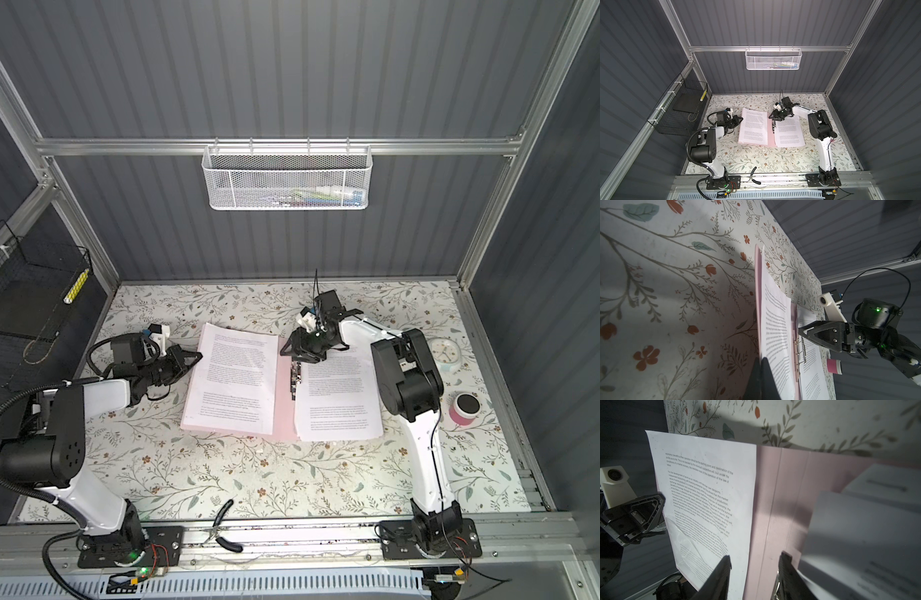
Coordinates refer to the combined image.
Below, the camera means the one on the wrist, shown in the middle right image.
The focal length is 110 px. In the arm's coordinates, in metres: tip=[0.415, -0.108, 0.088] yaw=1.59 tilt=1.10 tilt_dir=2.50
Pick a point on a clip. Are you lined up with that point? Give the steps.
Clip: at (802, 352)
Going straight down, the gripper lands at: (713, 357)
Error right in the picture ≈ 0.265 m
Error up in the picture ≈ -0.014 m (measured in the arm's xy plane; from this camera angle, the point appears above the landing spot)
Picture right, in the arm's axes = (cos(yaw), sin(yaw)) = (cos(1.59), sin(1.59)) = (-0.019, 1.000)
Picture up, in the arm's axes = (-sin(yaw), cos(yaw)) = (-1.000, -0.019)
Move = error right × picture right + error up × picture up = 0.265 × (-0.019, 1.000) + (-0.014) × (-1.000, -0.019) = (0.009, 0.265) m
New position = tip + move = (0.415, -0.108) + (0.009, 0.265) = (0.424, 0.157) m
Length of the move = √(0.009² + 0.265²) = 0.265 m
Lined up (within 0.02 m)? 0.265 ≥ 0.02, so no
